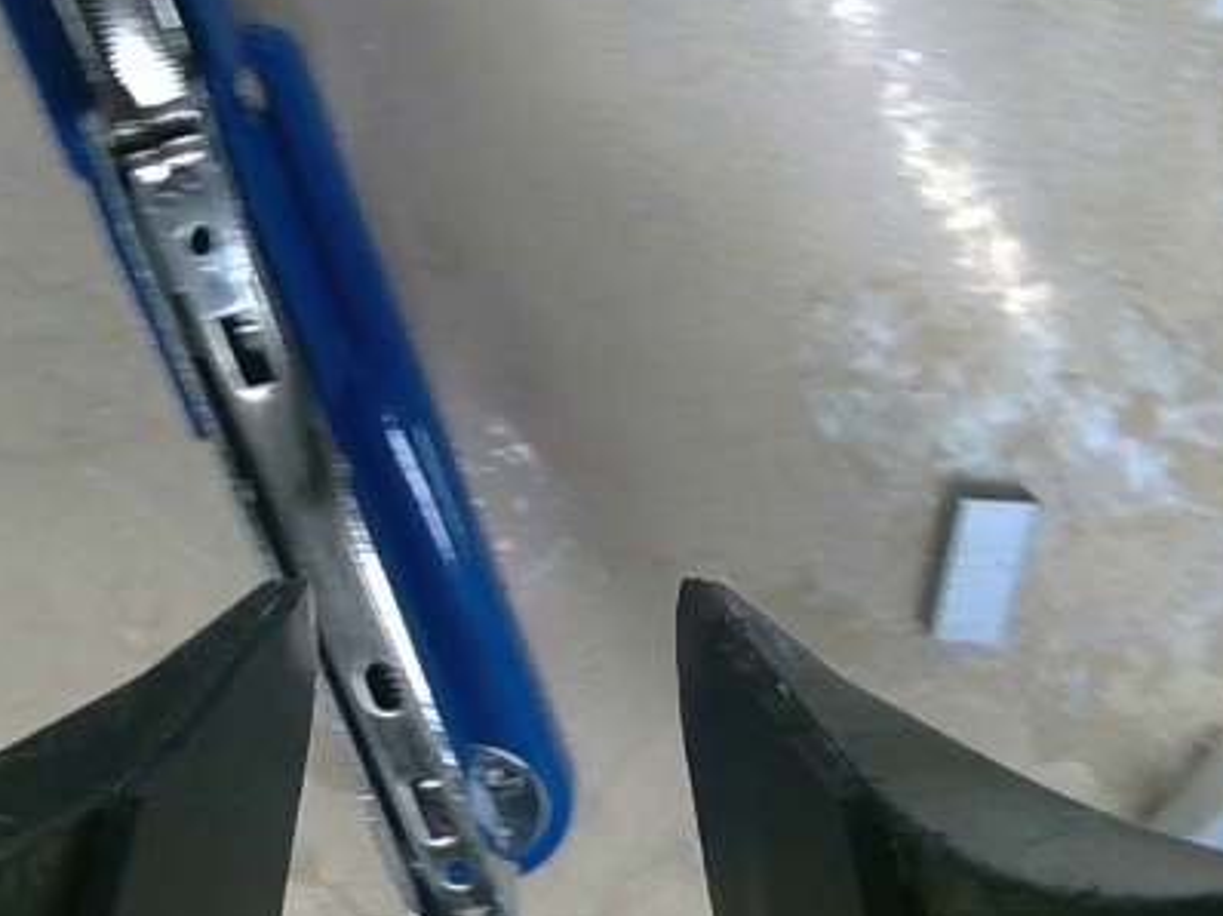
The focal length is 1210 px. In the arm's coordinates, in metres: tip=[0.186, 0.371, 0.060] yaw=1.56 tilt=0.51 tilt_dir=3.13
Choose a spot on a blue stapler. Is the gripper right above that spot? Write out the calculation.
Blue stapler: pixel (182, 106)
Spot straight below the gripper: (496, 460)
Gap right in the image ≈ -0.038 m
Gap up in the image ≈ 0.059 m
Image right, in the arm's axes = (cos(yaw), sin(yaw)) = (cos(1.56), sin(1.56)) = (0.011, 1.000)
Image up, in the arm's axes = (-sin(yaw), cos(yaw)) = (-1.000, 0.011)
Move = gap right · image right + gap up · image up = -0.038 · (0.011, 1.000) + 0.059 · (-1.000, 0.011) = (-0.059, -0.037) m
Target = tip + move = (0.186, 0.371) + (-0.059, -0.037) = (0.127, 0.334) m
Distance to move = √((-0.059)² + (-0.037)²) = 0.070 m
Lined up (within 0.02 m)? 0.070 ≥ 0.02, so no
